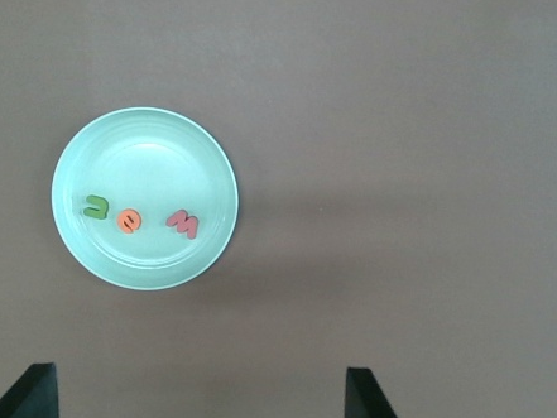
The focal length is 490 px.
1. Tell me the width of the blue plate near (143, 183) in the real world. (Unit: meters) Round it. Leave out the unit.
0.20
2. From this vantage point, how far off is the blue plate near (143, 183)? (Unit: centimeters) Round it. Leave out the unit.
54
